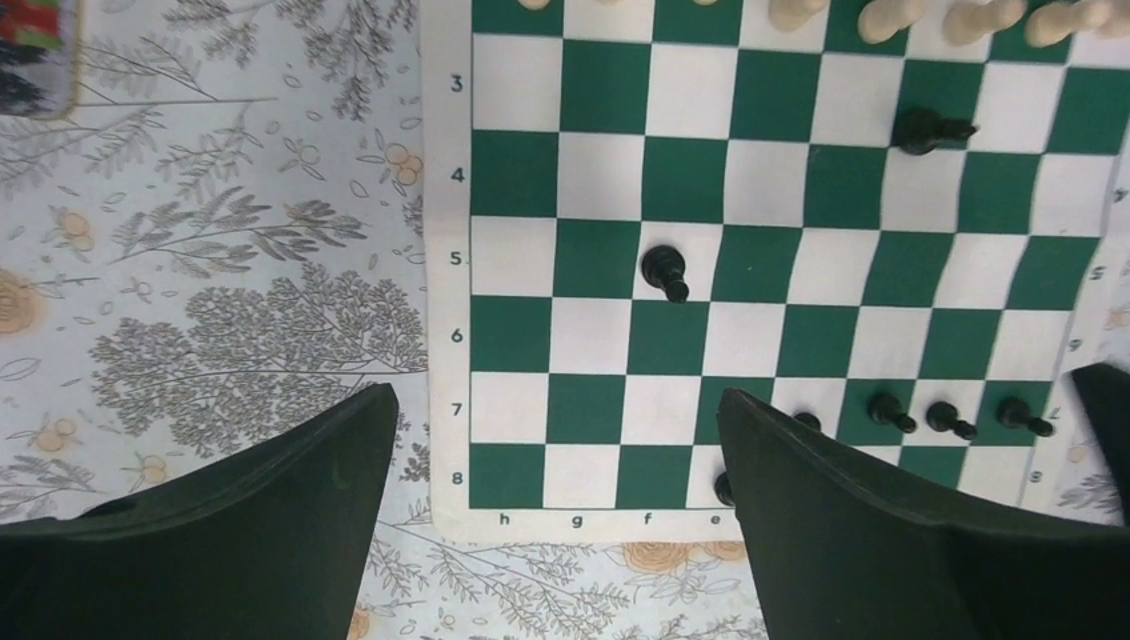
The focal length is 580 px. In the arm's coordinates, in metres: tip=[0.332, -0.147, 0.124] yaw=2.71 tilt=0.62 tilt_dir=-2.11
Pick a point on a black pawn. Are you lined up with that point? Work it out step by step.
Black pawn: at (665, 274)
Going straight down, the gripper lands at: (542, 301)
Error right in the image: about 0.053 m
Error up in the image: about 0.016 m
Image right, in the arm's axes = (cos(yaw), sin(yaw)) = (cos(2.71), sin(2.71)) = (-0.908, 0.418)
Image up, in the arm's axes = (-sin(yaw), cos(yaw)) = (-0.418, -0.908)
Move = error right * image right + error up * image up = 0.053 * (-0.908, 0.418) + 0.016 * (-0.418, -0.908) = (-0.055, 0.008) m
Target = tip + move = (0.332, -0.147) + (-0.055, 0.008) = (0.277, -0.139) m
Distance to move = sqrt((-0.055)^2 + 0.008^2) = 0.056 m
Lined up (within 0.02 m)? 0.056 >= 0.02, so no
